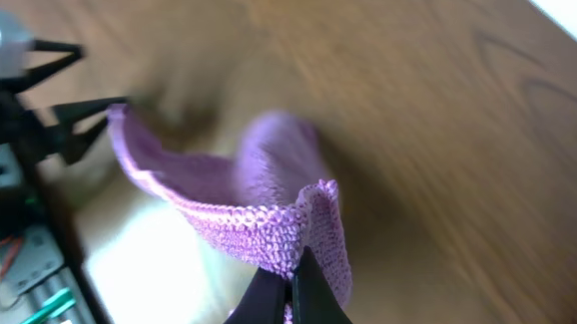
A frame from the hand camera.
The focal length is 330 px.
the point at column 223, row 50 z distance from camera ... 48.2 cm
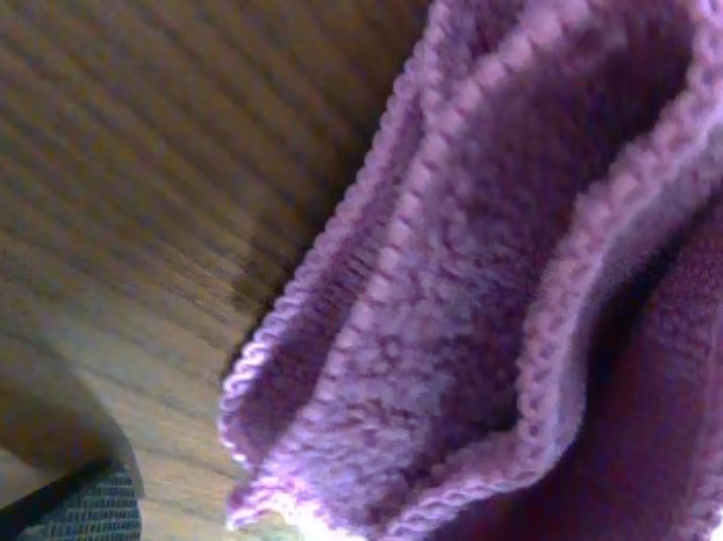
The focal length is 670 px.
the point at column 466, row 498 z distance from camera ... 7.3 cm
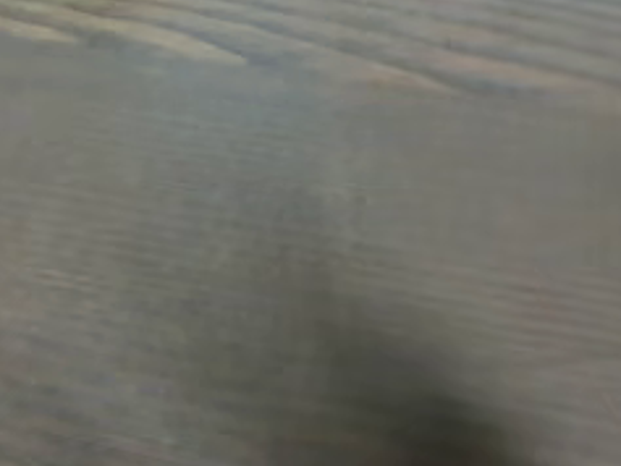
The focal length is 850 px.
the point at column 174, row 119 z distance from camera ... 28.1 cm
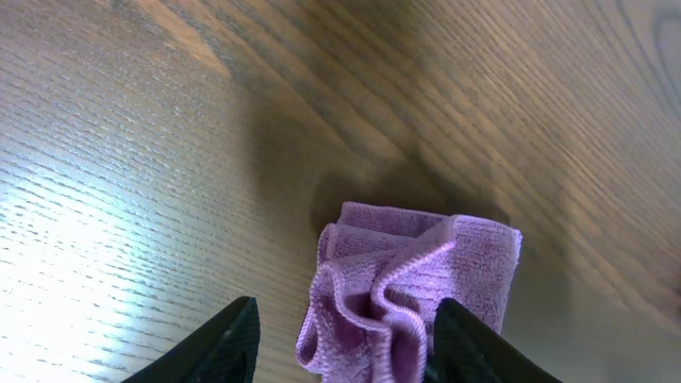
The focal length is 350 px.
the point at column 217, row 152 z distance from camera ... 18.1 cm
